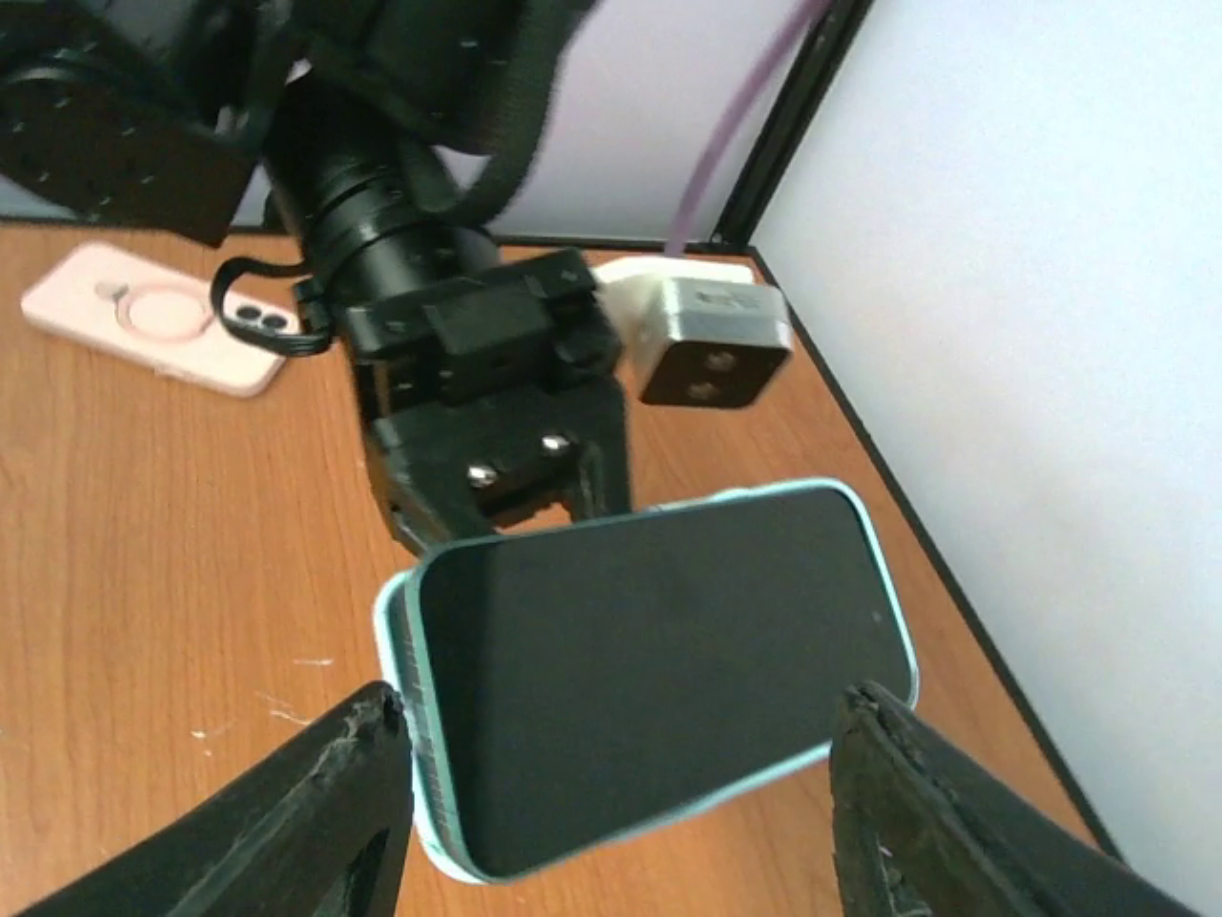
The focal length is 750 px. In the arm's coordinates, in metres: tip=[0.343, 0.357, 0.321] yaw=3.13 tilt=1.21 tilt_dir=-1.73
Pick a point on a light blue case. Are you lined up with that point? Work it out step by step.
Light blue case: at (396, 660)
Where the gripper would land if lowered straight down: (493, 845)
Gap right in the image ≈ -0.026 m
Gap up in the image ≈ 0.039 m
Image right, in the arm's axes = (cos(yaw), sin(yaw)) = (cos(3.13), sin(3.13)) = (-1.000, 0.012)
Image up, in the arm's axes = (-sin(yaw), cos(yaw)) = (-0.012, -1.000)
Move = gap right × image right + gap up × image up = -0.026 × (-1.000, 0.012) + 0.039 × (-0.012, -1.000) = (0.026, -0.039) m
Target = tip + move = (0.343, 0.357) + (0.026, -0.039) = (0.369, 0.318) m
Distance to move = √(0.026² + (-0.039)²) = 0.047 m
Lined up (within 0.02 m)? 0.047 ≥ 0.02, so no
